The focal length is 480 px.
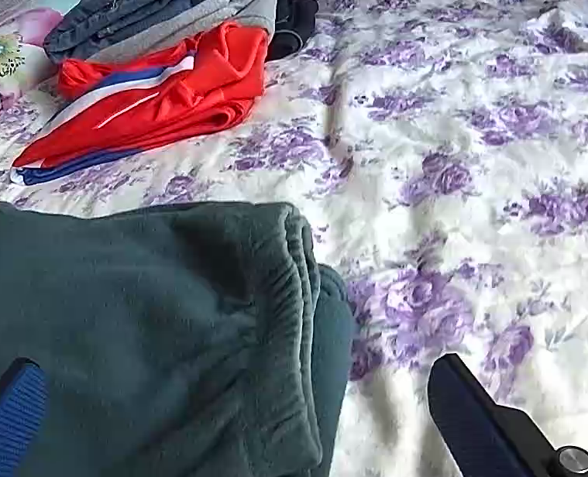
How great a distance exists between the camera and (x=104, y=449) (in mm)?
136

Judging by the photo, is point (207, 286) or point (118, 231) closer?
point (207, 286)

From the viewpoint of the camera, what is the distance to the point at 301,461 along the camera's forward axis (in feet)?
0.384

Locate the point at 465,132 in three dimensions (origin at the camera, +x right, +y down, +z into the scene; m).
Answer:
(0.107, -0.064, 0.276)

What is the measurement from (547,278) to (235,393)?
5.29 inches

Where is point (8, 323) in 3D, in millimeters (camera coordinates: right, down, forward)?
(-134, 42, 194)

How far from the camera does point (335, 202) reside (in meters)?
0.253

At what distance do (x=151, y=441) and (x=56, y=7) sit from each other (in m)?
0.745

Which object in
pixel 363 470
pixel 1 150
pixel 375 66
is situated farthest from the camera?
pixel 1 150

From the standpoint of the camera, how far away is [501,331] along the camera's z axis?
0.167 meters

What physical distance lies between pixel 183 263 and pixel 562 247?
0.166 meters

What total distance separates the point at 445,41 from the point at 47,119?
43.9cm

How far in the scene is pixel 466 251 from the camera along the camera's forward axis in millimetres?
204

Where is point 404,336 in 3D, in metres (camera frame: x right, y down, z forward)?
(0.043, 0.038, 0.178)

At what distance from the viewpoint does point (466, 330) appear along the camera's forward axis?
6.76 inches

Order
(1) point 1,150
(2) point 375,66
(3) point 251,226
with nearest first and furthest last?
(3) point 251,226
(2) point 375,66
(1) point 1,150

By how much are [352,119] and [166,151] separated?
0.139 m

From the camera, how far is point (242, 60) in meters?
0.379

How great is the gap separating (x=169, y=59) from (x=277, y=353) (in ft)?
1.203

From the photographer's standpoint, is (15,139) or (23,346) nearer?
(23,346)

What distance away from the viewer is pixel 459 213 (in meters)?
0.224

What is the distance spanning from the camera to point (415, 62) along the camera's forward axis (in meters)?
0.376
